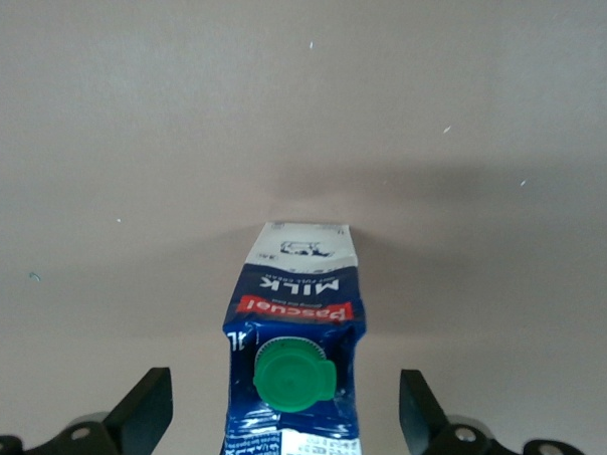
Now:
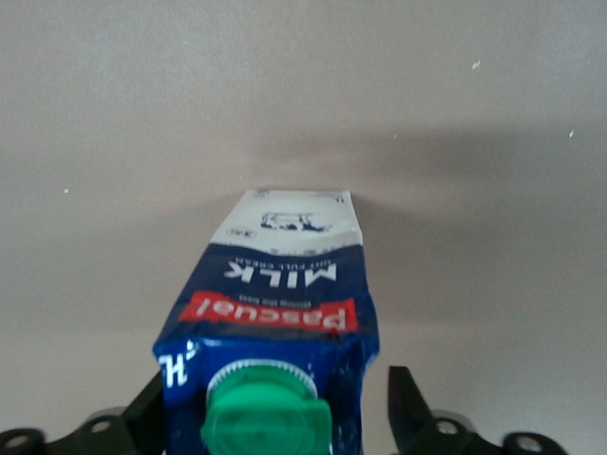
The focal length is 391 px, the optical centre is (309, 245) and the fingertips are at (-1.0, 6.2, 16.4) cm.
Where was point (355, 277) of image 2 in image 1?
[351, 288]
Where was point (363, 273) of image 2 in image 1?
[357, 285]
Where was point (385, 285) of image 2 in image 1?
[377, 303]
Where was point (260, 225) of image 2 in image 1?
[280, 251]
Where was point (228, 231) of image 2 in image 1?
[257, 255]
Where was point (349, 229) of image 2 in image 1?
[347, 255]
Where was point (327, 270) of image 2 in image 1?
[331, 284]
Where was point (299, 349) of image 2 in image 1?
[315, 329]
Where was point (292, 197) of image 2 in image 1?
[303, 229]
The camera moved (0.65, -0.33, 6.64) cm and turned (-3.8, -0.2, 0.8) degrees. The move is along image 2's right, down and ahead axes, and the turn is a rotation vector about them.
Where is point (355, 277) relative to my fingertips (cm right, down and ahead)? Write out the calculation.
Match in image 1: (351, 288)
Lens distortion: small
With the camera's turn undone = (351, 288) rotated by (3.8, 0.2, -0.8) degrees = (353, 261)
Shift in y = 261 - 277 = -16 px
Pixels from centre = 261 - 245 = 16 px
Depth = (focal length * move down - pixels from centre * move ahead) / shift = (391 * (-0.33) - 16 * 6.64) / (-16) = (-129.03 - 106.24) / (-16) = -235.27 / (-16) = 14.7 cm
Right of the camera = (x - centre x) * depth / focal length = (355 - 309) * 14.7 / 391 = 1.7 cm
Down from the camera = (y - centre y) * depth / focal length = (277 - 245) * 14.7 / 391 = 1.2 cm
Offset = (right, down, depth) - fingertips = (1.7, 1.2, 14.7) - (-1.0, 6.2, 16.4) = (2.7, -5.0, -1.7) cm
If I closed now, would that point be between the fingertips? no
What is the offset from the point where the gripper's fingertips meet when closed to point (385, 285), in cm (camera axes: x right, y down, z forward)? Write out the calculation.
Match in image 1: (377, 303)
Lens distortion: small
With the camera's turn undone = (377, 303) rotated by (3.8, 0.2, -0.8) degrees = (379, 276)
Shift in y = 276 - 285 = -9 px, too small to triangulate
Estimated depth: about 31.0 cm
Right of the camera = (x - centre x) * depth / focal length = (385 - 309) * 31.0 / 391 = 6.0 cm
Down from the camera = (y - centre y) * depth / focal length = (285 - 245) * 31.0 / 391 = 3.2 cm
Offset = (right, down, depth) - fingertips = (6.0, 3.2, 31.0) - (-1.0, 6.2, 16.4) = (7.0, -3.0, 14.6) cm
If I closed now, would that point be between the fingertips? no
